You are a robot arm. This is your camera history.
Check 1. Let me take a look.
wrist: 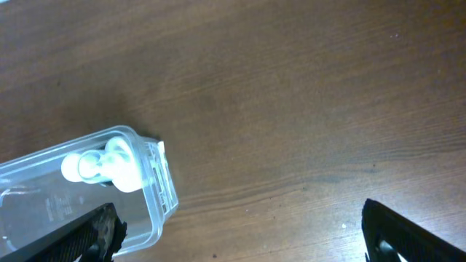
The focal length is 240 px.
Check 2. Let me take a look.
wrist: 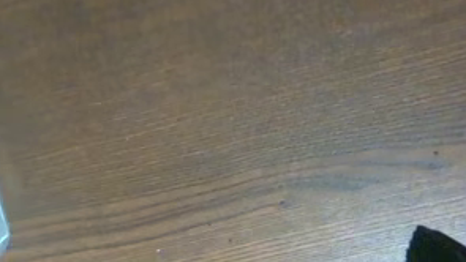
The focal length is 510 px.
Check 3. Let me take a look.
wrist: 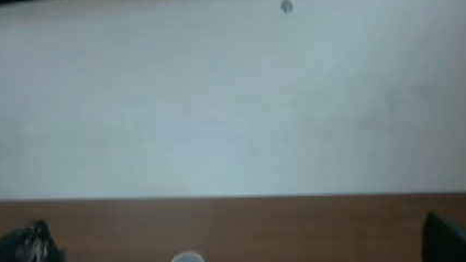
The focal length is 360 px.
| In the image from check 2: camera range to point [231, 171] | 34 cm |
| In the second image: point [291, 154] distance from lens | 34 cm |
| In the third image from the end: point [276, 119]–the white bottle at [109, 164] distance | 22 cm |
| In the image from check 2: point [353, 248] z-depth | 35 cm |
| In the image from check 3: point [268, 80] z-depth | 58 cm |
